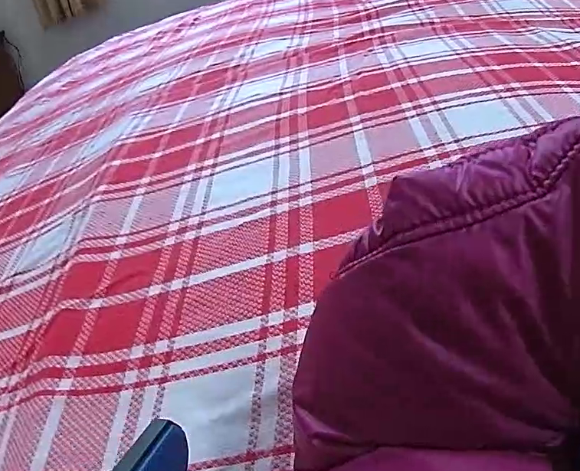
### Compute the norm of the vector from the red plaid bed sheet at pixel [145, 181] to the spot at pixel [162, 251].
Close to 0.094m.

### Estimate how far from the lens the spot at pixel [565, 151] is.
0.082m from the camera.

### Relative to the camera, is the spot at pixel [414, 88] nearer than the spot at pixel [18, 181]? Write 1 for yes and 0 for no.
1

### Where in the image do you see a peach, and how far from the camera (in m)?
I'd need a view that shows the peach, and this one doesn't.

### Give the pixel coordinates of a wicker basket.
This image doesn't seem to have a wicker basket in it.

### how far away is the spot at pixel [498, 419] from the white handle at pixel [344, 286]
I can't spot any white handle.

